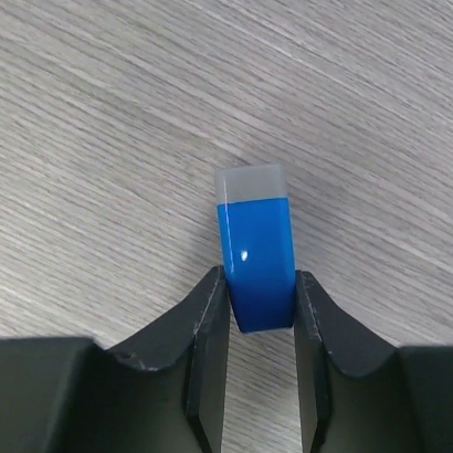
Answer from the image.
true width of the blue block @ (253, 201) (centimeters): 2.0
approx. length of the blue block @ (253, 201) (centimeters): 4.8
viewer distance to the blue block @ (253, 201) (centimeters): 12.6
